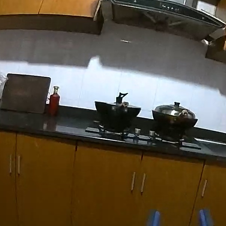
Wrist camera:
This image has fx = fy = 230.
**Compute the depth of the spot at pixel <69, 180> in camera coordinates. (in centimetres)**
Its depth is about 129.1 centimetres.

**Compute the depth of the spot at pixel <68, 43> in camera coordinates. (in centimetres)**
Its depth is about 183.4 centimetres.

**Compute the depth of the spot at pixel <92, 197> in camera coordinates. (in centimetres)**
Its depth is about 129.3 centimetres.

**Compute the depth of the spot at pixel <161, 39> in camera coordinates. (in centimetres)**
Its depth is about 180.6 centimetres.

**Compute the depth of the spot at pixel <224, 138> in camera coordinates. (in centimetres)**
Its depth is about 179.0 centimetres.

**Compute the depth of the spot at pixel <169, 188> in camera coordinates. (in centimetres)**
Its depth is about 127.4 centimetres.

